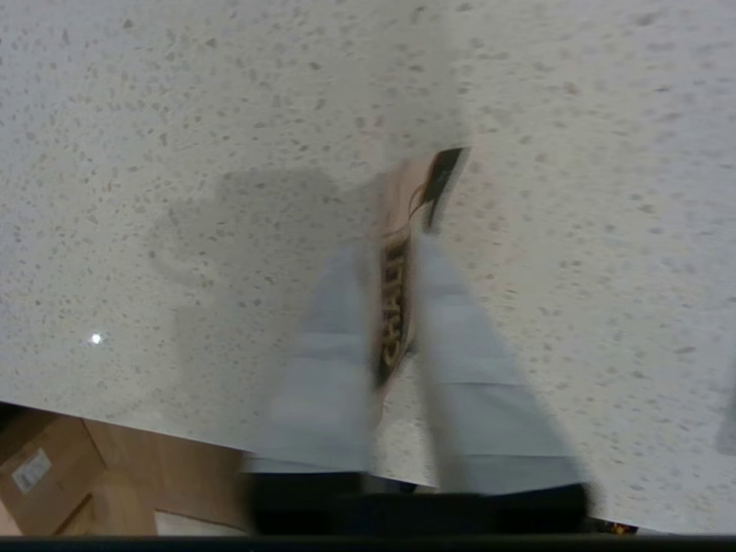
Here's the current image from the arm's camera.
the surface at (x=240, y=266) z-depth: 0.23 m.
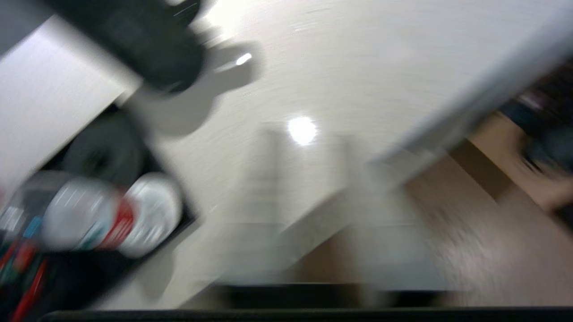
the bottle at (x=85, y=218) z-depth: 0.28 m.
